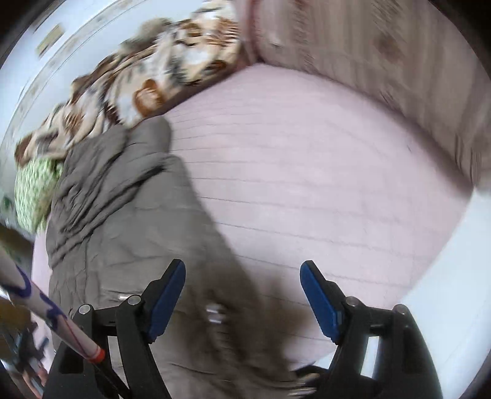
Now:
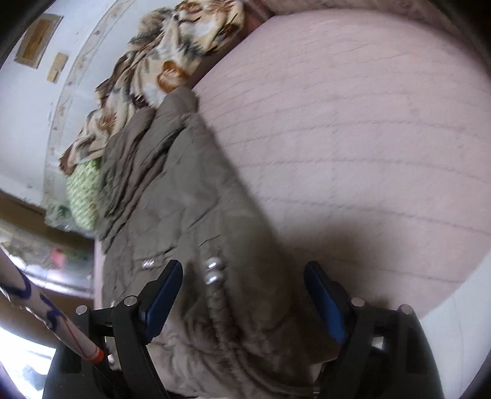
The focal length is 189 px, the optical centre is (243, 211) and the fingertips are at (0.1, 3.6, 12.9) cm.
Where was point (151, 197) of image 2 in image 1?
[123, 230]
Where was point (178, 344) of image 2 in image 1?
[172, 371]
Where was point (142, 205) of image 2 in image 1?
[110, 234]
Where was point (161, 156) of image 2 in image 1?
[132, 188]
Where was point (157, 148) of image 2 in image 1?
[132, 180]
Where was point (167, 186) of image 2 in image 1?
[146, 226]
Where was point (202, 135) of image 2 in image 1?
[186, 186]
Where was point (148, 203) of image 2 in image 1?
[118, 234]
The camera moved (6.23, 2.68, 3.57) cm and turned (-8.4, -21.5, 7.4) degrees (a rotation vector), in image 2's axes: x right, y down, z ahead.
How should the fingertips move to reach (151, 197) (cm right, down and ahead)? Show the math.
Same point in image 1: (123, 230)
Lens distortion: too large to triangulate
Depth ≈ 27.9 cm
Right of the camera ≈ -14.8 cm
Down from the camera ≈ -2.2 cm
From the fingertips = (right, down, depth) - fingertips = (-14.8, -2.2, 27.9) - (0.1, 3.6, 12.9) = (-14.9, -5.8, 15.0) cm
Would closing now pinch that exact spot? no
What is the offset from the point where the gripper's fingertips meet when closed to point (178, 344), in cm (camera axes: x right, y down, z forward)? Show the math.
Same point in image 1: (172, 371)
Lens distortion: noticeable, but triangulation still works here
Corrected for the turn = (172, 371) rotated by (8.4, 21.5, -7.4) degrees = (265, 325)
Parallax in x = 265 - 178 = 87 px
Pixels from centre = 265 - 243 = 22 px
Depth = (focal length * move right - pixels from centre * move ahead) / parallax = (189 * 6.23 - 22 * 3.57) / 87 = (1177.47 - 78.54) / 87 = 1098.93 / 87 = 12.6 cm
Right of the camera ≈ -5.6 cm
Down from the camera ≈ 11.6 cm
From the fingertips = (right, down, depth) - fingertips = (-5.6, 11.6, 12.6) - (0.1, 3.6, 12.9) = (-5.7, 8.0, -0.3) cm
Would closing now pinch that exact spot? no
